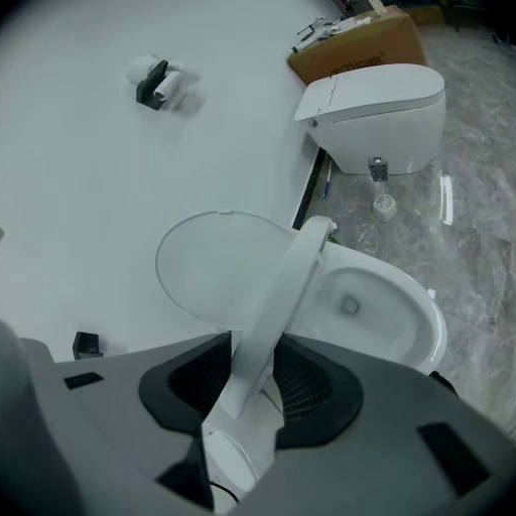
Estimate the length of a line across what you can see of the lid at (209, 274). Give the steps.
True size ≈ 29.4 cm
Edge pixels: (190, 313), (241, 212)
Size in the image = sqrt((241 - 190)^2 + (313 - 212)^2) = 113 px
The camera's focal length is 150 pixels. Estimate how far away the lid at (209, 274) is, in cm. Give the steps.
Distance = focal length * true size / size in the image = 150 * 29.4 / 113 = 39.0 cm
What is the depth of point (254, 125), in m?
0.612
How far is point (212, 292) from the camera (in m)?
0.392
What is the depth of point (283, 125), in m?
0.703
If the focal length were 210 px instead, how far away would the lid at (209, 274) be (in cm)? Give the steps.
Distance = focal length * true size / size in the image = 210 * 29.4 / 113 = 54.6 cm
